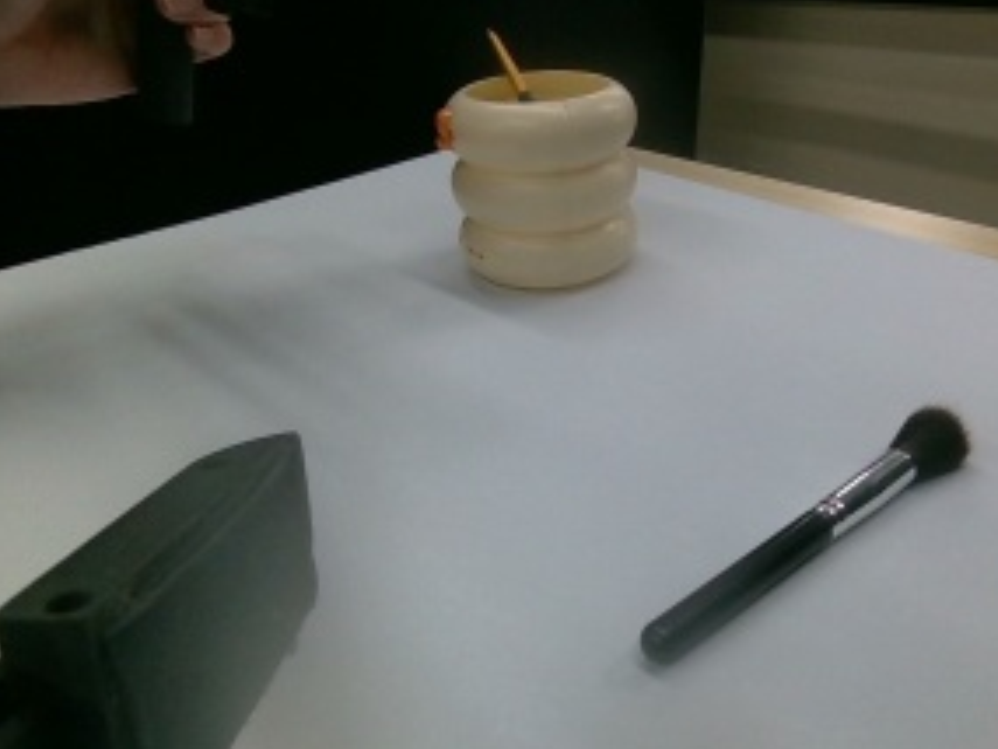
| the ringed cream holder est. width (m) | 0.096 |
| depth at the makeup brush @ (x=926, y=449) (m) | 0.267 |
